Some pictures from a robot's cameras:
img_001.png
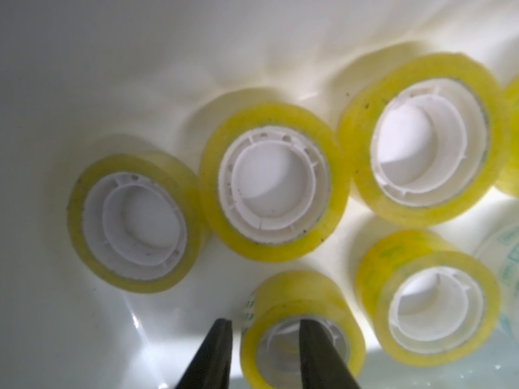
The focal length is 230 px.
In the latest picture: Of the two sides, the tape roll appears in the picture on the left.
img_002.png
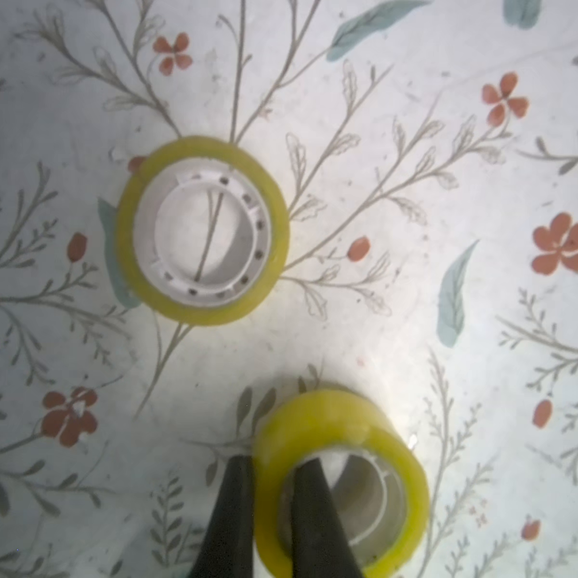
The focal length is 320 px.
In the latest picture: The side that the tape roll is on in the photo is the left.
